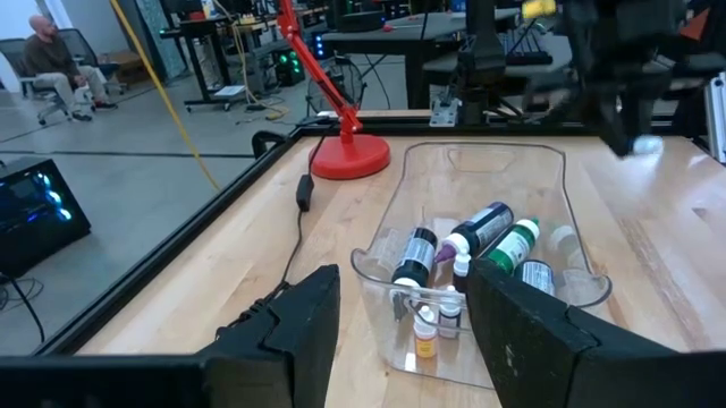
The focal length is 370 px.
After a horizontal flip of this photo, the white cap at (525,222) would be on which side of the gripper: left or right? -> left
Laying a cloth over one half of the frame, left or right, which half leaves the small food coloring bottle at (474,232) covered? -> right
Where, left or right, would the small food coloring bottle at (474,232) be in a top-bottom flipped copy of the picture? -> right
